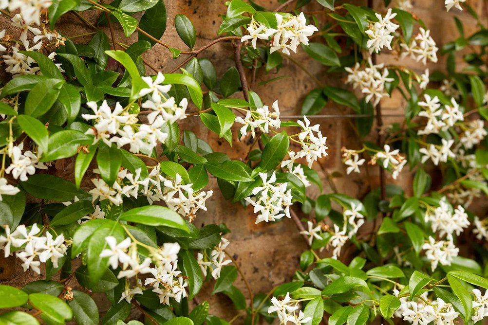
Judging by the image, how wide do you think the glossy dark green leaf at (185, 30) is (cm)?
around 1.8 centimetres
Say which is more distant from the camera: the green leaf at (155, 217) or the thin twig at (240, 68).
the thin twig
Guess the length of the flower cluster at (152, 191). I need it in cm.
around 11.6 centimetres
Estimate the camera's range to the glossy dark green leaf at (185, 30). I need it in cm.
around 71.2 centimetres
